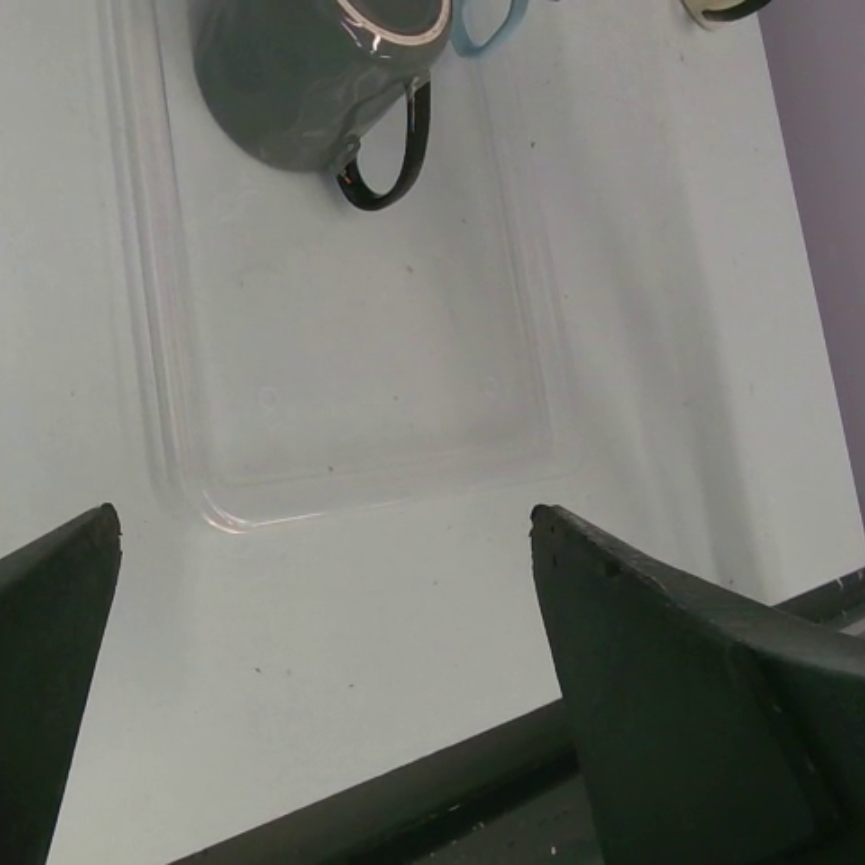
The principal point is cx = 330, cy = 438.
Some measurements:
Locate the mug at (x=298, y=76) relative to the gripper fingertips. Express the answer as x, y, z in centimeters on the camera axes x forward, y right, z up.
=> (14.0, -1.2, 16.7)
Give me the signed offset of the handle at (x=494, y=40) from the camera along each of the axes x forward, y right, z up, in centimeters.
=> (40.3, 9.5, 22.9)
